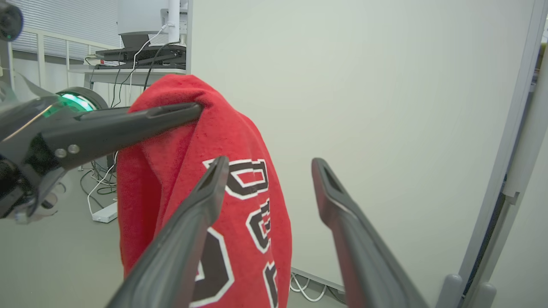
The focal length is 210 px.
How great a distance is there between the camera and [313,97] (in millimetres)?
634

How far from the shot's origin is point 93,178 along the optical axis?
1.506m

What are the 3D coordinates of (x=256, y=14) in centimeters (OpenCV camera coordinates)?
(-4.9, -44.5, 66.2)

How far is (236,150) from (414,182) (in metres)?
0.603

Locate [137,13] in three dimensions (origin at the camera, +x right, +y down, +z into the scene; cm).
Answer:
(-75.2, -78.6, 113.6)

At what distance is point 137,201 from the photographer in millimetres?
124

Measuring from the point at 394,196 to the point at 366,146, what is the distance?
163 mm

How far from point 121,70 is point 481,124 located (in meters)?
1.507

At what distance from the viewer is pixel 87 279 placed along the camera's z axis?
71.4 cm

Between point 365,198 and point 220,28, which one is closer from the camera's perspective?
point 365,198

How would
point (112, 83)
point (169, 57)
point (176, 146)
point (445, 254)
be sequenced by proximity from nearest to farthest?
point (176, 146)
point (445, 254)
point (169, 57)
point (112, 83)

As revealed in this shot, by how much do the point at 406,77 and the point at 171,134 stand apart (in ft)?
1.977

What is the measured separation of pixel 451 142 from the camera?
0.511 meters

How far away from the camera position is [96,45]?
191.6 centimetres

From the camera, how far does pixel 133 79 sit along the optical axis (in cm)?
108.8

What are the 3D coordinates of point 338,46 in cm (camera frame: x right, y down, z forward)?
(18.8, -29.9, 57.9)

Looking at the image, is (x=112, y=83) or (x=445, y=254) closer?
(x=445, y=254)

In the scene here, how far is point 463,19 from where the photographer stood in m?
0.457

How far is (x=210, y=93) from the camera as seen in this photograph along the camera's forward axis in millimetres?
121

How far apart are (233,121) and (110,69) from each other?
4.753 ft

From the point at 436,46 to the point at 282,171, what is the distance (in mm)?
535

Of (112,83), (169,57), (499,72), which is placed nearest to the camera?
(499,72)

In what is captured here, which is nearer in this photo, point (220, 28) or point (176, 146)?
point (176, 146)
